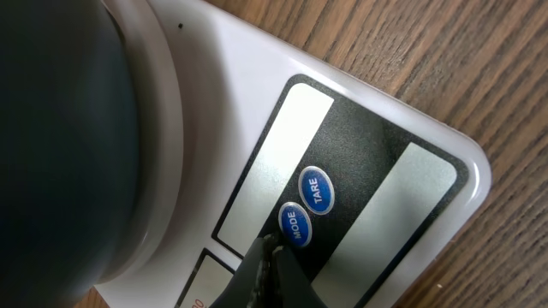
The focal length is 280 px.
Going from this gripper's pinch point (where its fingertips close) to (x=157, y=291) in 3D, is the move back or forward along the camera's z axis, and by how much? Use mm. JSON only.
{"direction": "forward", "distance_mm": 28}

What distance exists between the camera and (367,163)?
80 millimetres

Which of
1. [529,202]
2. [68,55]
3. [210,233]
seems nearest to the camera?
[68,55]

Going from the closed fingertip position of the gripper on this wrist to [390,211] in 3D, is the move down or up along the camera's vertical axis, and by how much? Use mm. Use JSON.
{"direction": "up", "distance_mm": 17}

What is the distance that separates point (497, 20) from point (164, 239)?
5.39 inches

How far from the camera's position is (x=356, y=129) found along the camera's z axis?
8.0cm

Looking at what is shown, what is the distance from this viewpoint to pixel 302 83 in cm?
8.4

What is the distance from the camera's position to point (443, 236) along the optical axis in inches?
3.01

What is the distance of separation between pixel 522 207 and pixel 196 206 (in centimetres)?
10.5

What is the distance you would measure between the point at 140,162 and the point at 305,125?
0.177 feet

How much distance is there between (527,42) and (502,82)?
11mm

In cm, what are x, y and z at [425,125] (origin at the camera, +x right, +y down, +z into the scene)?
(4.0, -0.8, 7.3)

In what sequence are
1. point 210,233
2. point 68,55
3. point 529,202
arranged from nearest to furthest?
point 68,55 → point 529,202 → point 210,233

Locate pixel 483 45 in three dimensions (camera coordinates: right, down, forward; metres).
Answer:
(0.060, -0.031, 0.079)

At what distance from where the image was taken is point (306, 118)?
0.085 m

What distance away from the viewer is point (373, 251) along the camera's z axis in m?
0.083

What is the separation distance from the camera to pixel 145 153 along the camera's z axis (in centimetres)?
8.9

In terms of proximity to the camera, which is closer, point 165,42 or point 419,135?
point 419,135

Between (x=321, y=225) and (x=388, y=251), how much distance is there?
21 mm

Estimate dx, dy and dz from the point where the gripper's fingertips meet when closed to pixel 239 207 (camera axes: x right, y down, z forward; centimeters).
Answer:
(-1.2, -1.5, 0.4)

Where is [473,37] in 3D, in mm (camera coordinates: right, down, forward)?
(58, -34, 80)

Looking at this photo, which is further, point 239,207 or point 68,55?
point 239,207

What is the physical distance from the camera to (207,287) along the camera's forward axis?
0.111m

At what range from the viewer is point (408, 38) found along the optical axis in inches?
3.47

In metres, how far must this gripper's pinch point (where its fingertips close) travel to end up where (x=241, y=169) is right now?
0.031

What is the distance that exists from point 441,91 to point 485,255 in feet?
0.168

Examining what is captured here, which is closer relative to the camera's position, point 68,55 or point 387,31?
point 68,55
